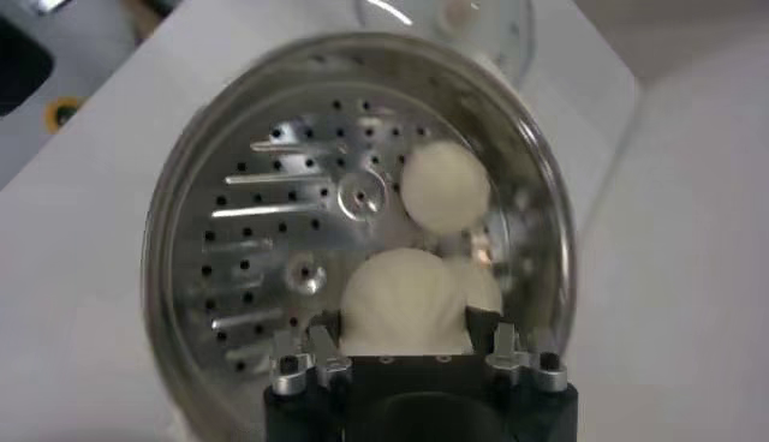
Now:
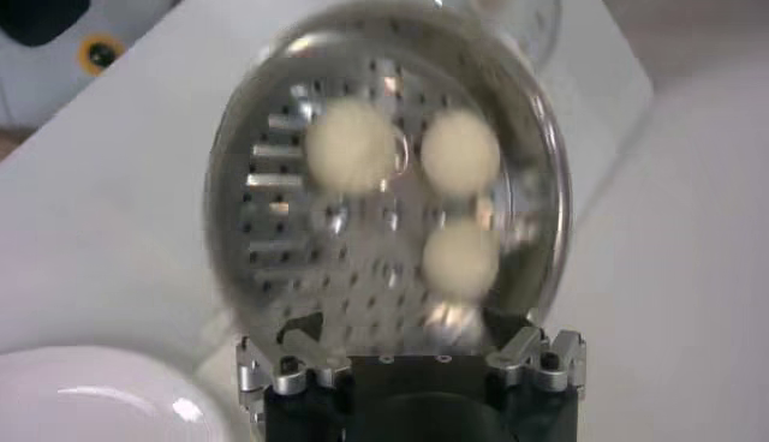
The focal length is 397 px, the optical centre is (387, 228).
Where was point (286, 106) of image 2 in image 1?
[242, 162]
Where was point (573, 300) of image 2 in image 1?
[589, 321]
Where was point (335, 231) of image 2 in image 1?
[314, 291]
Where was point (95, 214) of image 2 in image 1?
[50, 295]
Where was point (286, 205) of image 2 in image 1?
[253, 271]
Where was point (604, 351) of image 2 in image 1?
[632, 376]
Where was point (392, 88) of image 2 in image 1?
[361, 125]
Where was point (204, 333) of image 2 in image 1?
hidden
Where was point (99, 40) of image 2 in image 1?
[65, 102]
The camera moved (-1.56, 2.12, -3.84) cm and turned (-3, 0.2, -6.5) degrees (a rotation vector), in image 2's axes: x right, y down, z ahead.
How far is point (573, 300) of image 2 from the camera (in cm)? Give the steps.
Match in image 1: (589, 321)
Lens distortion: small
Corrected for the turn = (589, 321) rotated by (3, -0.2, 6.5) degrees = (574, 321)
Parallax in y = 321 - 300 = 21 px
Pixels from centre = 321 - 228 = 93 px
Depth = (focal length * move down - pixels from centre * move ahead) / parallax = (397 * 2.12 - 93 * (-3.84)) / 21 = (841.64 - (-357.12)) / 21 = 1198.76 / 21 = 57.1 cm
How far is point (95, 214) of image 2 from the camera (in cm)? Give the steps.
Match in image 1: (50, 295)
Lens distortion: small
Corrected for the turn = (50, 295) rotated by (3, -0.2, 6.5) degrees = (45, 236)
Parallax in x = 45 - 95 = -50 px
Pixels from centre = 45 - 387 = -342 px
Depth = (focal length * move right - pixels from centre * move ahead) / parallax = (397 * (-1.56) - (-342) * (-3.84)) / (-50) = (-619.32 - 1313.28) / (-50) = -1932.6 / (-50) = 38.7 cm
